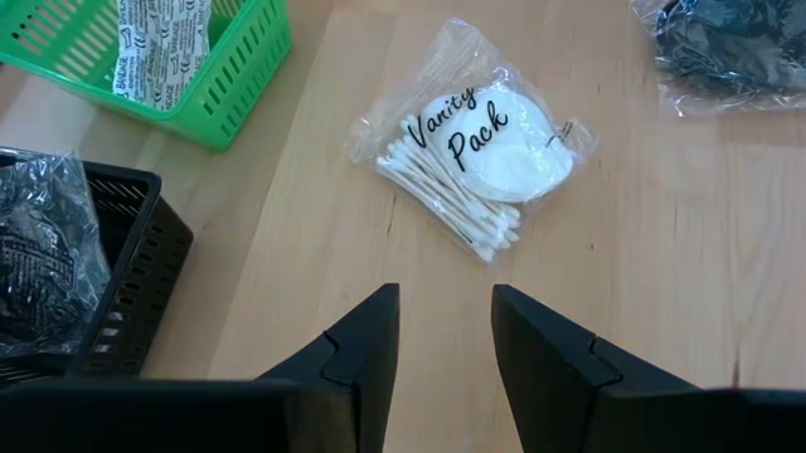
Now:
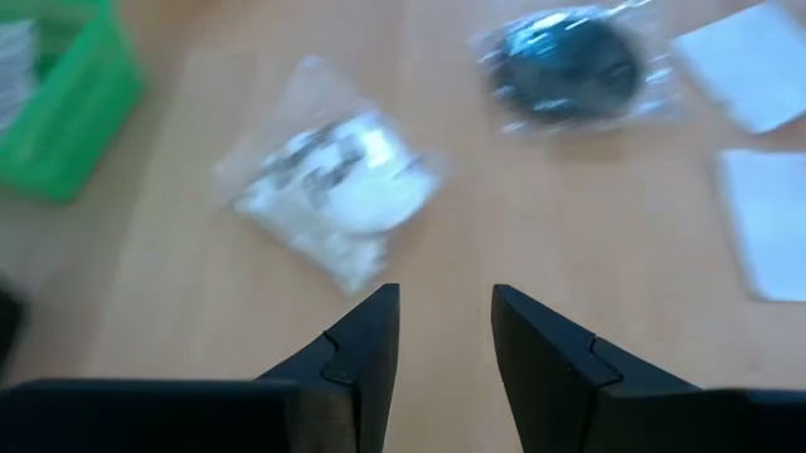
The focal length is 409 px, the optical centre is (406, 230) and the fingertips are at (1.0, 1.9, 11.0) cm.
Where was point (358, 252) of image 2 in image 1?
[494, 221]
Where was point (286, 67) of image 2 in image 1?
[429, 28]
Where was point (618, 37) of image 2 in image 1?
out of view
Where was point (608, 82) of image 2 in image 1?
[797, 51]
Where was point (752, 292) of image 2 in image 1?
out of view
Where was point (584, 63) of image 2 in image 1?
[770, 26]
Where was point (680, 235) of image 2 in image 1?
out of view
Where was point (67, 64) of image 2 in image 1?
[236, 26]
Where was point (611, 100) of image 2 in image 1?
[798, 73]
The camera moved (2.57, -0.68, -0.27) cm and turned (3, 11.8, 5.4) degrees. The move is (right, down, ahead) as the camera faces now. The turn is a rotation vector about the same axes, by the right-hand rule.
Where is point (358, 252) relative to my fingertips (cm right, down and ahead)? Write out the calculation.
In image 1: (494, 221)
Lens distortion: small
With the camera's turn undone = (494, 221) rotated by (-3, -11.8, -5.4) degrees = (408, 238)
Disparity in x = 408 - 358 = 50 px
Pixels from centre = 408 - 406 = 2 px
Depth = (focal length * move right - pixels from centre * move ahead) / disparity = (409 * 2.57 - 2 * (-0.27)) / 50 = (1051.13 - (-0.54)) / 50 = 1051.67 / 50 = 21.0 cm
Right of the camera = (x - centre x) * depth / focal length = (358 - 406) * 21.0 / 409 = -2.5 cm
Down from the camera = (y - centre y) * depth / focal length = (252 - 230) * 21.0 / 409 = 1.1 cm
Offset = (right, down, depth) - fingertips = (-2.5, 1.1, 21.0) - (1.0, 1.9, 11.0) = (-3.5, -0.8, 10.0) cm
Would closing now pinch that exact spot? no
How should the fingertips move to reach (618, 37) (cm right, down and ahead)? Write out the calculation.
In image 1: out of view, so can't triangulate
Depth ~ 26.7 cm
Right of the camera ~ 14.0 cm
Down from the camera ~ -12.8 cm
Offset = (right, down, depth) - fingertips = (14.0, -12.8, 26.7) - (1.0, 1.9, 11.0) = (13.0, -14.7, 15.7) cm
Would closing now pinch that exact spot? no
